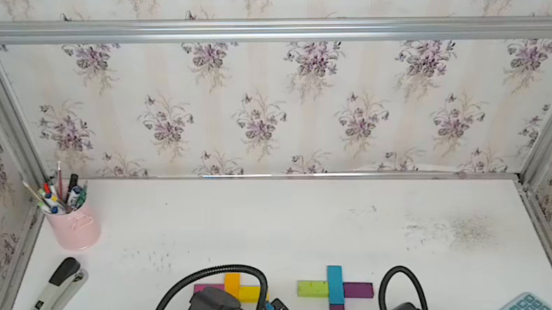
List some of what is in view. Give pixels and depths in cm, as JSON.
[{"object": "teal wooden block", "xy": [334, 274], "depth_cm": 105.7}, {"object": "pink metal pen bucket", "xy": [80, 228], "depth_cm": 104.7}]
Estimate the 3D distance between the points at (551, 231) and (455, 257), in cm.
28.6
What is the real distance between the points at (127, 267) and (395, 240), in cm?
58.3
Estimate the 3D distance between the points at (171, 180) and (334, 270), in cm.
47.4
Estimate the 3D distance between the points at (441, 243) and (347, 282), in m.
0.245
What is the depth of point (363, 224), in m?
1.171
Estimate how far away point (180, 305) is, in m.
0.668
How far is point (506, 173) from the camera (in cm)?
128.2
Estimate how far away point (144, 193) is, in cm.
126.3
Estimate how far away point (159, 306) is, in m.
0.675
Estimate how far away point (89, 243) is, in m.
1.110
